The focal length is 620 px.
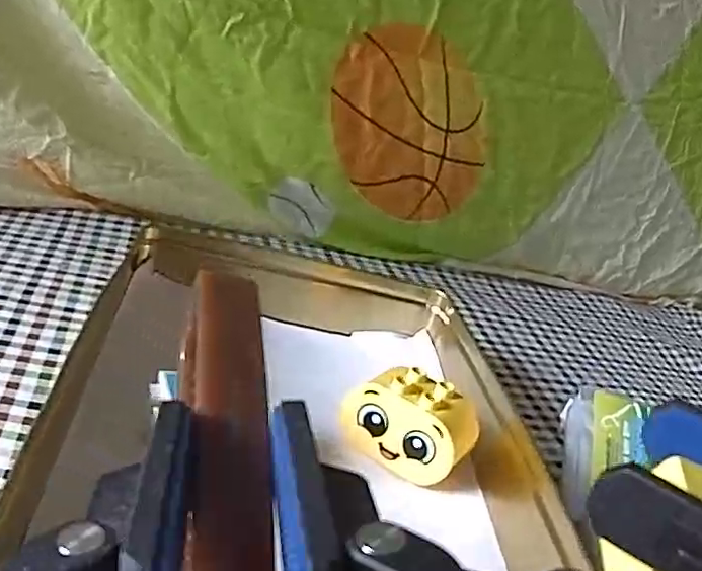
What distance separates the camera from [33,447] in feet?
0.599

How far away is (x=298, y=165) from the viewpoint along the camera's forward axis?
0.480 m

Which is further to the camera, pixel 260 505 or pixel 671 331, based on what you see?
pixel 671 331

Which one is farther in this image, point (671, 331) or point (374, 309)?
point (671, 331)

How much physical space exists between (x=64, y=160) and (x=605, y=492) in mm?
436

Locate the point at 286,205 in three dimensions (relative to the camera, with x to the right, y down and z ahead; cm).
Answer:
(-5.3, -6.6, 50.6)

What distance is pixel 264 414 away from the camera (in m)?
0.126

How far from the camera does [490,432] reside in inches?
11.33

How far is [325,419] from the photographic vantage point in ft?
1.020

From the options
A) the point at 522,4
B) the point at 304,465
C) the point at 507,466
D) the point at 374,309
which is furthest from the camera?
the point at 522,4

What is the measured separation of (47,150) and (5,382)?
0.232 m

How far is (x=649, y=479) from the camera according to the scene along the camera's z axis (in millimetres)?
116

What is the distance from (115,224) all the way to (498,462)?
1.129 ft

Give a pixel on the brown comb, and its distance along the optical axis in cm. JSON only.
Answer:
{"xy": [224, 484], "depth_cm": 11.3}

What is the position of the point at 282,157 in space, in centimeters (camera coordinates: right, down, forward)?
(-5.2, -9.9, 47.4)

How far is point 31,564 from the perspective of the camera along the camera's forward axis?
0.066 meters

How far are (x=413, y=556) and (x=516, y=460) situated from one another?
0.641 ft

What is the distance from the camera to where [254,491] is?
0.114 metres
